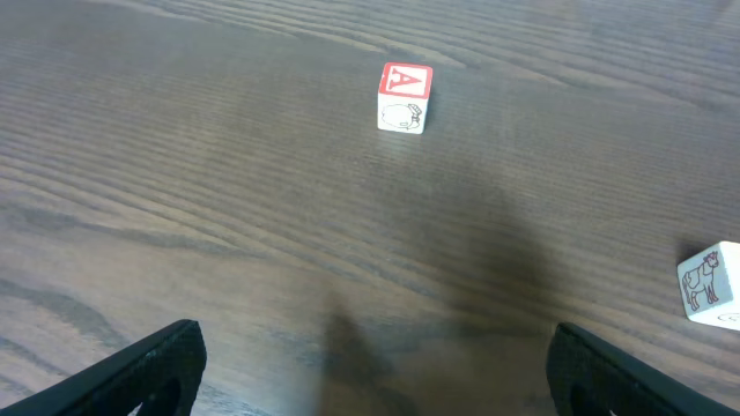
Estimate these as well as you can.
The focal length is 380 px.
Input: Suppose the robot spins its wrist half a turn around the camera's viewing axis. Would the cube near (710,270) then appear right or left of the block near (405,90)?
[A] left
[B] right
Output: A
Input: Suppose a coordinate system puts the cube near (710,270) at a higher x than the block near (405,90). Toward which image side, right or left, does x increase?
[A] left
[B] right
Output: B
Input: In image coordinates where y increases downward, which object has the smaller y value: the cube near (710,270) or the block near (405,90)?
[A] the block
[B] the cube
Output: A
Input: If objects were handed over in order from the top of the image to the bottom, which of the cube near (710,270) or the block near (405,90) would be handed over first?
[A] the block
[B] the cube
Output: A
